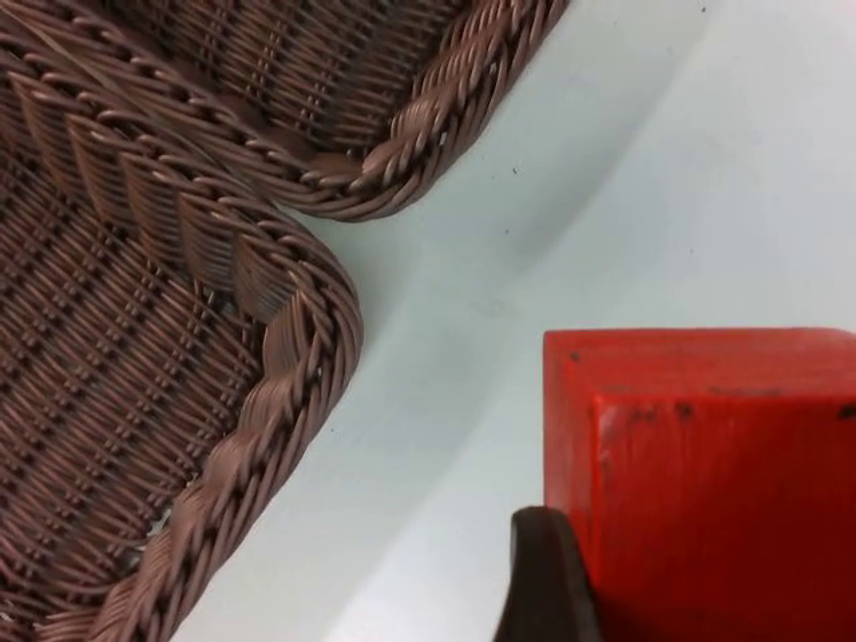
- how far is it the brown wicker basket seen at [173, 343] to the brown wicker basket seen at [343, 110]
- roughly 10.9cm
